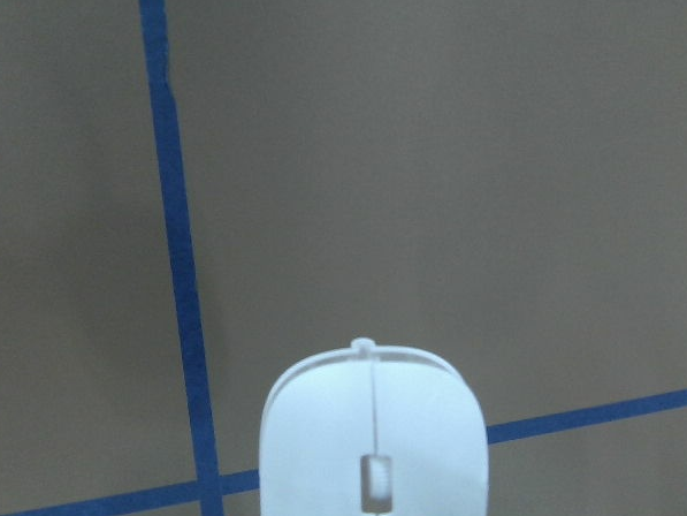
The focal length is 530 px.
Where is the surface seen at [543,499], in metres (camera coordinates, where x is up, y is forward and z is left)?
(-0.128, 0.284, -0.106)

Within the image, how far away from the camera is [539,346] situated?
275mm

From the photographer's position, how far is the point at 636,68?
0.878ft

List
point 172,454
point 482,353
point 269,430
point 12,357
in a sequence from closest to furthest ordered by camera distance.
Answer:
point 269,430 → point 12,357 → point 172,454 → point 482,353

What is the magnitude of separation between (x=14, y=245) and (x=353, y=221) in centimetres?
14.2

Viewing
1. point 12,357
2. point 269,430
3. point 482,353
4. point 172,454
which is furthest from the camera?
point 482,353

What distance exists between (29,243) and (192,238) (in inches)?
2.53

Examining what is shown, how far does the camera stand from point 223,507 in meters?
0.247

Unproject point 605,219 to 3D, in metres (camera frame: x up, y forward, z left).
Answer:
(0.020, 0.274, -0.133)

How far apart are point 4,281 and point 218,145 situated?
10.3 cm

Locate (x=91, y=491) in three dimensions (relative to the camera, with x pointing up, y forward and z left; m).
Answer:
(-0.103, 0.233, 0.111)

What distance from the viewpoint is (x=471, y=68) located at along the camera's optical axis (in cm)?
24.8

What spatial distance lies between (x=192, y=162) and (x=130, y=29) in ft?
0.188

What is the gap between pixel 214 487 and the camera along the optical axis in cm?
24.5

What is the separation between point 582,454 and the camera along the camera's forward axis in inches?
11.29

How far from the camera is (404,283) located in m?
0.254

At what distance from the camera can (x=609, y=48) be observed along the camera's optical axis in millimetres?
263

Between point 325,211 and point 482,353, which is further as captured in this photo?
point 482,353

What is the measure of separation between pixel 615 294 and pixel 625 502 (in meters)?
0.118

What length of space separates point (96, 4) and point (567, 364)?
0.900 feet

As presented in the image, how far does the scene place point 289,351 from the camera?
24.5cm

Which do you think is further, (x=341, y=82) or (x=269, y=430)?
(x=341, y=82)

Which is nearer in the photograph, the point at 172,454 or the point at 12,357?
the point at 12,357
